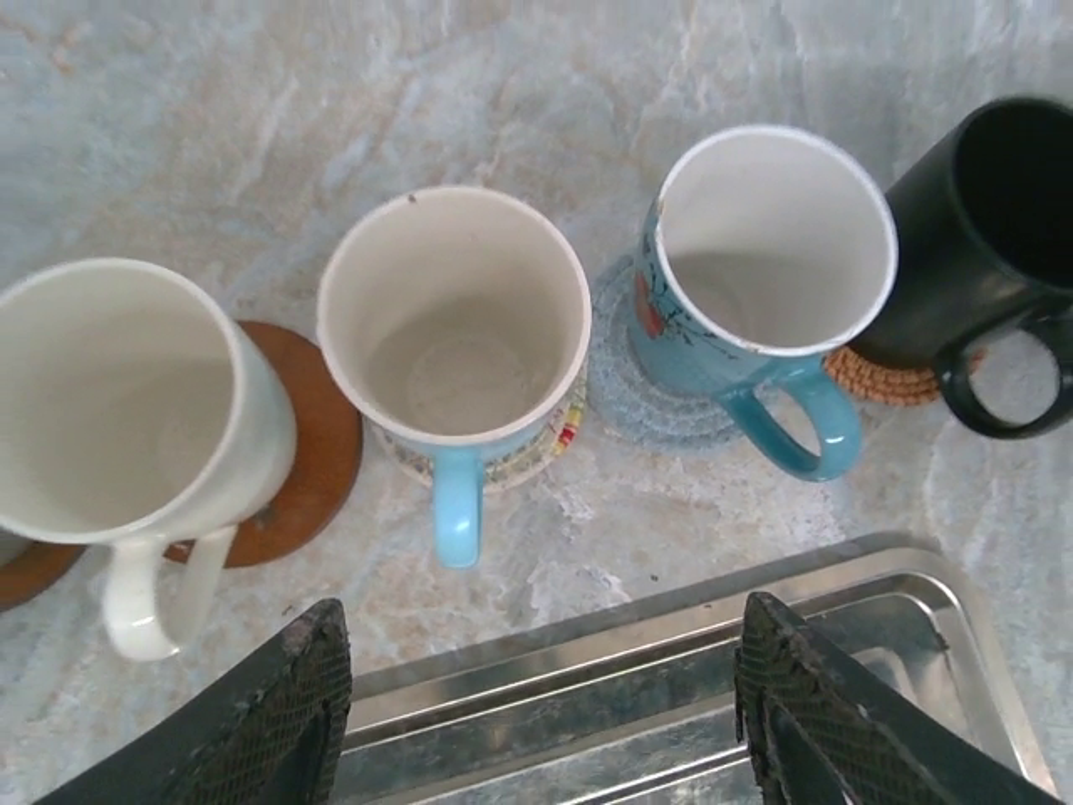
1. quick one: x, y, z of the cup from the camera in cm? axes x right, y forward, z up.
(-3.7, 30.0, 3.9)
